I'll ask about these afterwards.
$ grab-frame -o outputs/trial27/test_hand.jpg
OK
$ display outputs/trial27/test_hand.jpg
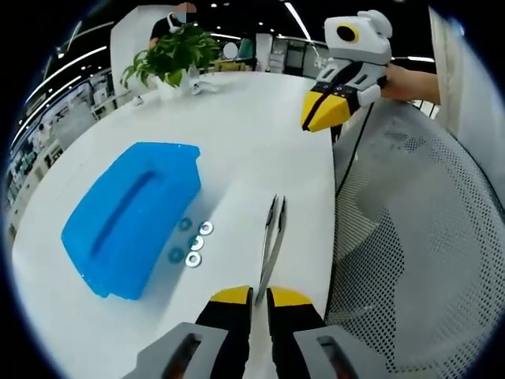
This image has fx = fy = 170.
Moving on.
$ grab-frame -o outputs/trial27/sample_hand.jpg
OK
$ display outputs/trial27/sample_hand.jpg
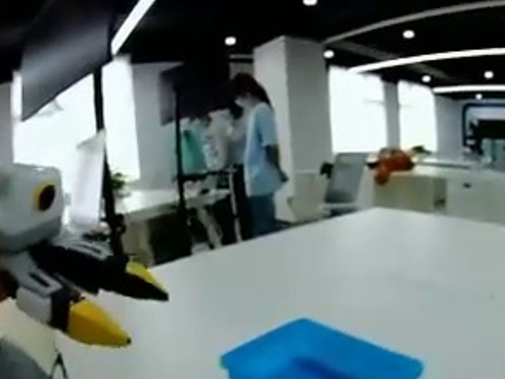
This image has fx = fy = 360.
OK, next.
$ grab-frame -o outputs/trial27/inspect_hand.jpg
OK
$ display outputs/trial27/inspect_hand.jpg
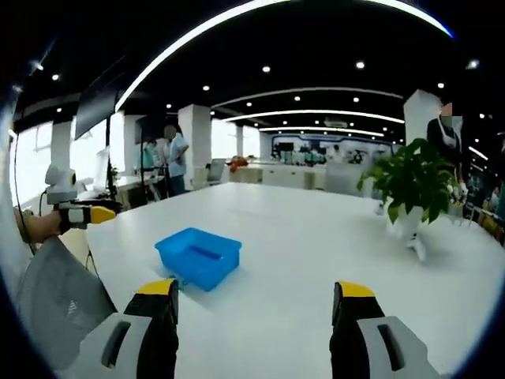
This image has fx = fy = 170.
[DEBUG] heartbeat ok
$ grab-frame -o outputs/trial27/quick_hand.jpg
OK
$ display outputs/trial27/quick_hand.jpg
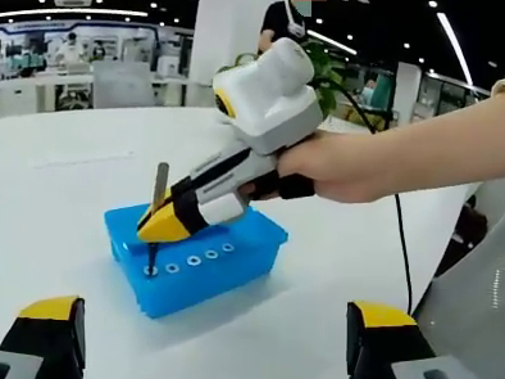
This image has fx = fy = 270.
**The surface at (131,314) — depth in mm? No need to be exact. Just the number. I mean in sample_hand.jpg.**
592

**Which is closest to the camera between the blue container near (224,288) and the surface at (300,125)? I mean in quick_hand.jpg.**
surface at (300,125)

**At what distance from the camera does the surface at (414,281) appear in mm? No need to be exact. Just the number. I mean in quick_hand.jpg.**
324

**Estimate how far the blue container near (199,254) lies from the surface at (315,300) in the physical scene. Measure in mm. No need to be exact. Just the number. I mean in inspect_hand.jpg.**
259

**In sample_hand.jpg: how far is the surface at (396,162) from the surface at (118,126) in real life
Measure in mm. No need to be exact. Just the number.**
3207

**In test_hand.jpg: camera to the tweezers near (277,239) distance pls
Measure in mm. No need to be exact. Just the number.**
161

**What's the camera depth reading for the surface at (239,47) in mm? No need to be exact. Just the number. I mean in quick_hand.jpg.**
2761

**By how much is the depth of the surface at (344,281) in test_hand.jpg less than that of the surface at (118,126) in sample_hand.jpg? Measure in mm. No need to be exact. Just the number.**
4108

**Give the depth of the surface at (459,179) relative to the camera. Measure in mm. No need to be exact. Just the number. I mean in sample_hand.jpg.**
2475

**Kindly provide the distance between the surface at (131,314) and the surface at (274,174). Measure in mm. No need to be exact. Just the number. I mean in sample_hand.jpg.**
1867

